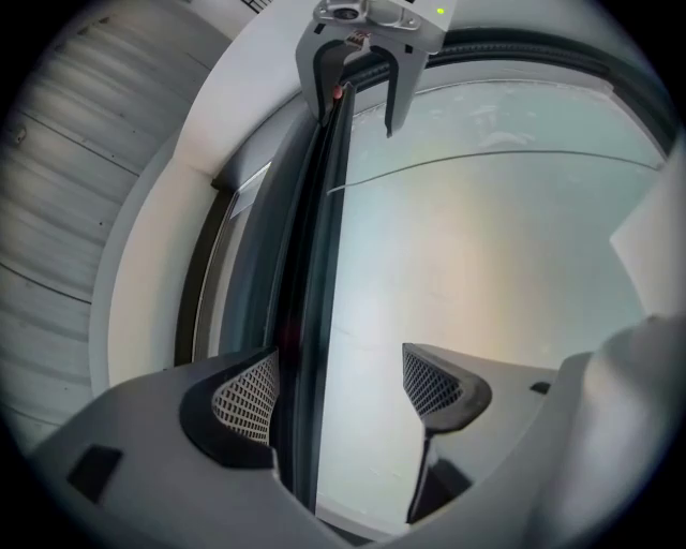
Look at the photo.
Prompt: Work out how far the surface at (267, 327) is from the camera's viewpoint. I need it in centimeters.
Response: 10.3 centimeters

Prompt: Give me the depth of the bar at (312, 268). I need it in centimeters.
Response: 11.8 centimeters

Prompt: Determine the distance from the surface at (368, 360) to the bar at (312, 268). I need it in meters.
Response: 0.109 meters

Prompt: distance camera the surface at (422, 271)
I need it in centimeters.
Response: 14.9 centimeters

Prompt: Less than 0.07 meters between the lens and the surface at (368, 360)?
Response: no

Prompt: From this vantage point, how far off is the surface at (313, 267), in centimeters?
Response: 11.8 centimeters

